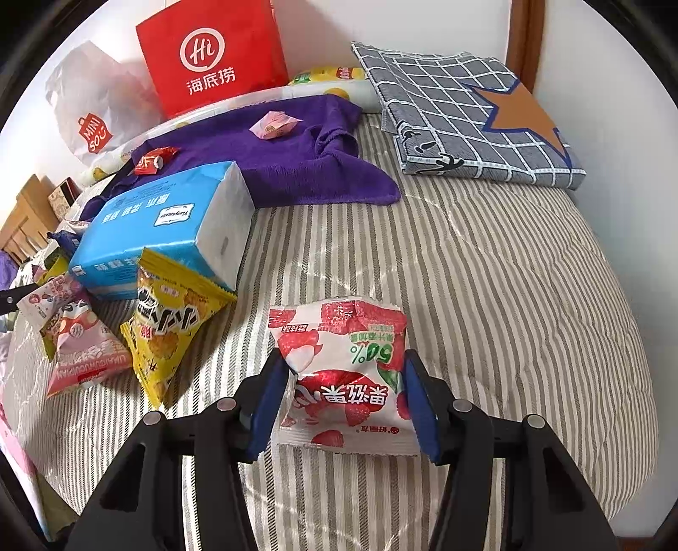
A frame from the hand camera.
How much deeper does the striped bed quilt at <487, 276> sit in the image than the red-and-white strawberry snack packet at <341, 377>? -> About 6.7 cm.
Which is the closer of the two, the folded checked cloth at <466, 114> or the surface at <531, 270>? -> The surface at <531, 270>.
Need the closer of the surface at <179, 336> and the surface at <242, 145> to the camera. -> The surface at <179, 336>.
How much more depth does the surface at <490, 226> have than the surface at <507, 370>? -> About 6.1 cm.
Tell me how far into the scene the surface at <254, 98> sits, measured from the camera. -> About 28.8 cm.
